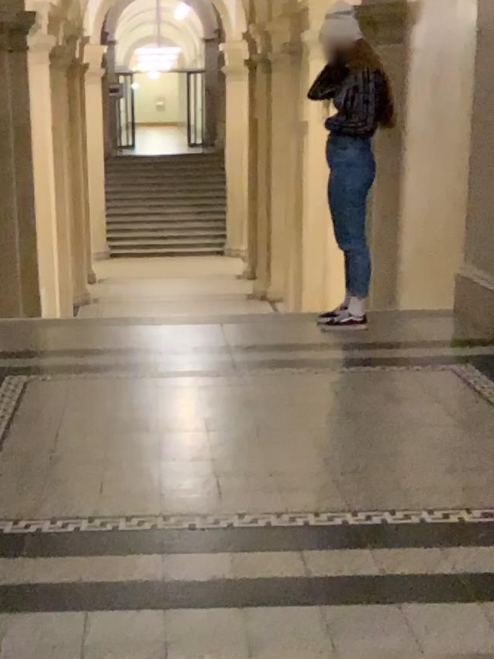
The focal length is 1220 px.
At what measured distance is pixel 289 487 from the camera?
4061 millimetres

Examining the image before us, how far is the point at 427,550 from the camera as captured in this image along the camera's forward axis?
350cm

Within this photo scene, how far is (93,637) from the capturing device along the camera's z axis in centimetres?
289

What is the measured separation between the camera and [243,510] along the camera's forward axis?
12.6 feet

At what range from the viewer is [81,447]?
14.7 ft
